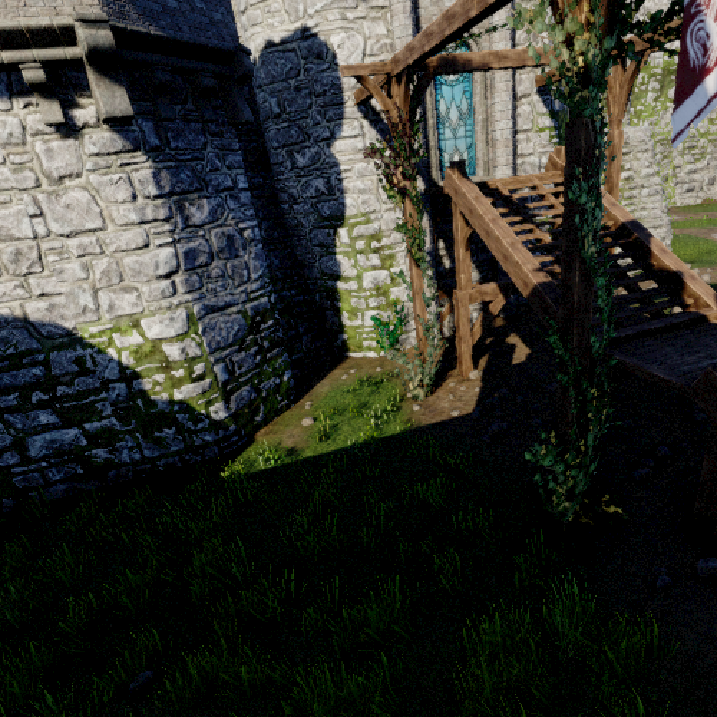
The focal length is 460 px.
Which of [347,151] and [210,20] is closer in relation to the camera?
[210,20]

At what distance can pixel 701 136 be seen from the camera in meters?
28.9

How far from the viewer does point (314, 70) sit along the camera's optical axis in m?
13.4

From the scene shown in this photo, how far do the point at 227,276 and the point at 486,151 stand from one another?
906 cm

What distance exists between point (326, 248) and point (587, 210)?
36.6ft

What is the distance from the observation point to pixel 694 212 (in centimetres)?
2662

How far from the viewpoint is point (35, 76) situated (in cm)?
815

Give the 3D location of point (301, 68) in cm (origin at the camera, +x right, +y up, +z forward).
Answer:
(-152, 808, 1354)

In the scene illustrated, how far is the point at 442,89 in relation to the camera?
45.8 feet

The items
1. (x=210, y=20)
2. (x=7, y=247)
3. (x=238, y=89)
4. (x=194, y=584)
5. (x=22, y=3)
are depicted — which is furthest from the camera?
(x=238, y=89)

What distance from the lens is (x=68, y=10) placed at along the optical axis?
7.95 m

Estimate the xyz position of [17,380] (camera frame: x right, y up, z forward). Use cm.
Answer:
(-684, -49, 982)

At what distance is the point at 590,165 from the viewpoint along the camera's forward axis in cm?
514

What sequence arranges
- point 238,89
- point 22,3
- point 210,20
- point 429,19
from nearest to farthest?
point 22,3
point 210,20
point 238,89
point 429,19

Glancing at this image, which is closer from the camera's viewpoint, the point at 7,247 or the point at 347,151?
the point at 7,247

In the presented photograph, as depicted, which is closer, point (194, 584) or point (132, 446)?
point (194, 584)

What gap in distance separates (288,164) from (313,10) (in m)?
3.88

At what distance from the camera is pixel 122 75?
8894mm

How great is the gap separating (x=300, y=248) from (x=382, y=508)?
1044cm

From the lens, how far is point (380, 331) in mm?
15700

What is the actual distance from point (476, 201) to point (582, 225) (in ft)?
18.7

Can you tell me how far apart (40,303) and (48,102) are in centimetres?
354

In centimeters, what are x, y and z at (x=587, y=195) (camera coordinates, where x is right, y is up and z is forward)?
(245, 172, 484)
